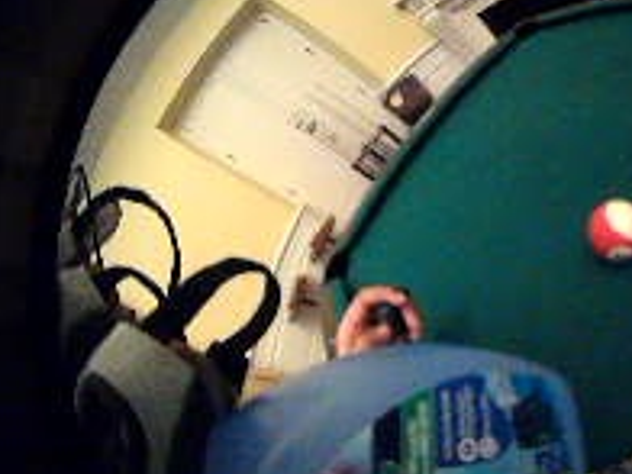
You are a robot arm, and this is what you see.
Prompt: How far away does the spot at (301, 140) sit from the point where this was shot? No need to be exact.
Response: 242 centimetres

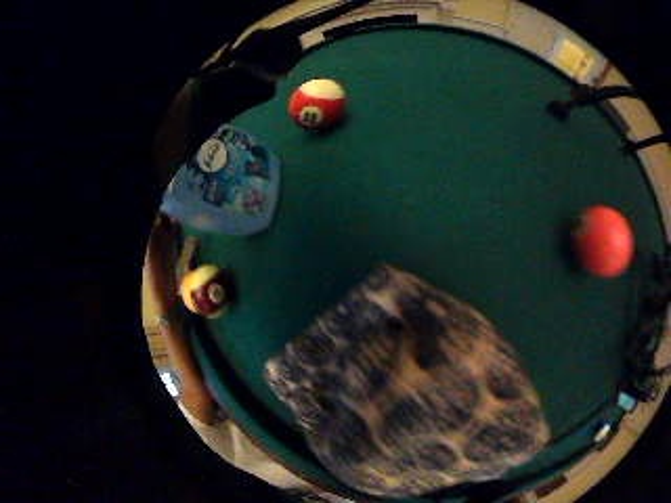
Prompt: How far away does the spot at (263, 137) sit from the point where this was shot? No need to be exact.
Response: 19 centimetres

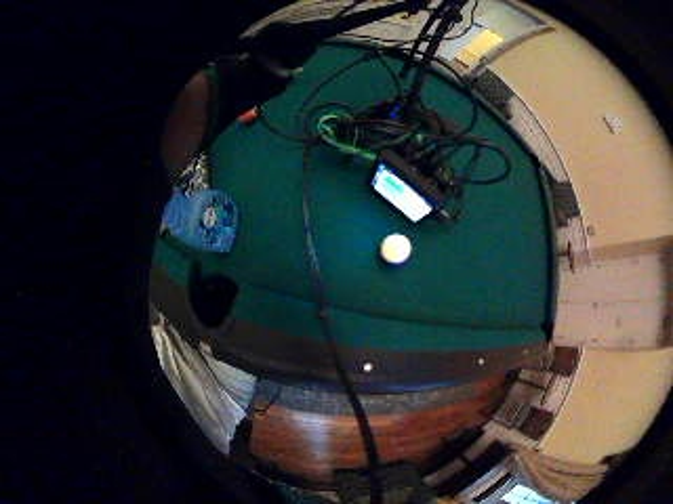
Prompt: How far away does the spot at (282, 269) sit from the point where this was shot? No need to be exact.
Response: 23 centimetres

